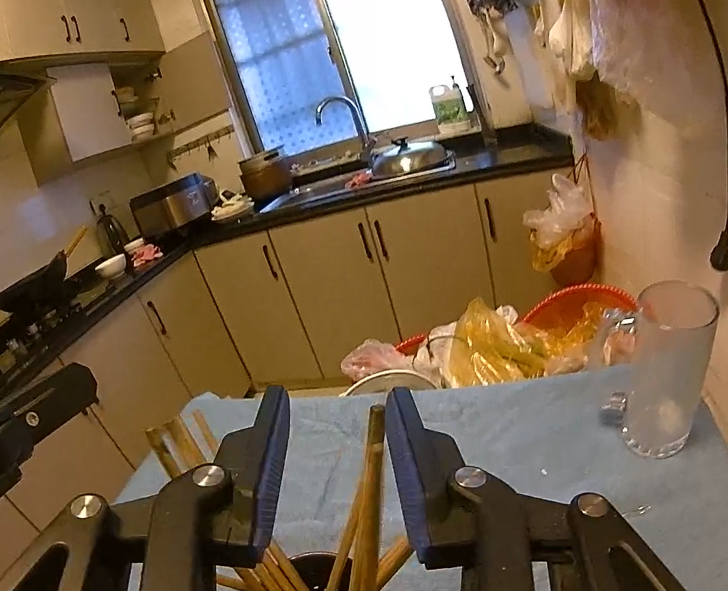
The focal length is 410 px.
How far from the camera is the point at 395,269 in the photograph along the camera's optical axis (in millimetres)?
1414

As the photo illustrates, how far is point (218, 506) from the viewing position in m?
0.069

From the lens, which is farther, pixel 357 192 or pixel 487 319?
pixel 357 192

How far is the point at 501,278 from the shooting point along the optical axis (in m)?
1.352

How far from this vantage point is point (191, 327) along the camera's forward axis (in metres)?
1.464

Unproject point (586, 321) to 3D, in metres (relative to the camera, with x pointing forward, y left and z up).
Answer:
(0.735, -0.444, -0.054)

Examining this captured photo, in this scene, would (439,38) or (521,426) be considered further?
(439,38)

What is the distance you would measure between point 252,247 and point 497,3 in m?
1.356

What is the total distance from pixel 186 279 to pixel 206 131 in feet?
2.757

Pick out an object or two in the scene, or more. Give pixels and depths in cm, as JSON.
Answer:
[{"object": "blue-covered bench", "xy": [543, 443], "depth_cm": 37.1}]

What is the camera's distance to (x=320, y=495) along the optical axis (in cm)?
38.7

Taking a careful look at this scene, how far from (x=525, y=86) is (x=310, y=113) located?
3.368 ft

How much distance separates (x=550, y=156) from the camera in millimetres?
1135

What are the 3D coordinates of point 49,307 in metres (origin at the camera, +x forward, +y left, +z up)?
(1.081, 1.043, -0.046)

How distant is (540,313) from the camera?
804 mm

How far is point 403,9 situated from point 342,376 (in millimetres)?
1657

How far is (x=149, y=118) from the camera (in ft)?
5.707

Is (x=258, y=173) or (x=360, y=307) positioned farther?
(x=258, y=173)
